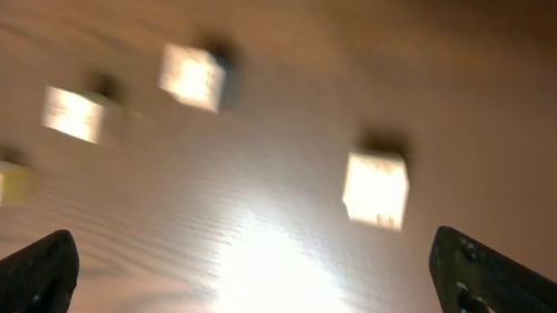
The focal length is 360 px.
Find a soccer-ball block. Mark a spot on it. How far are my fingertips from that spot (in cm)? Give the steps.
Where the fingertips would meet: pixel (245, 259), depth ~ 9.5 cm
Soccer-ball block: pixel (375, 191), depth ~ 20.1 cm
Ahead = object depth - fingertip depth = 20.1 - 9.5 = 10.6 cm
Right of the fingertips ~ 7.3 cm
Down from the fingertips ~ 0.1 cm
Distance = sqrt(ahead**2 + right**2 + down**2) = sqrt(10.6**2 + 7.3**2 + 0.1**2) = 12.9 cm
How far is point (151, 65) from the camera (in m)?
0.28
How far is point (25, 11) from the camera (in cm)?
31.1
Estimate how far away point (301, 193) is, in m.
0.24
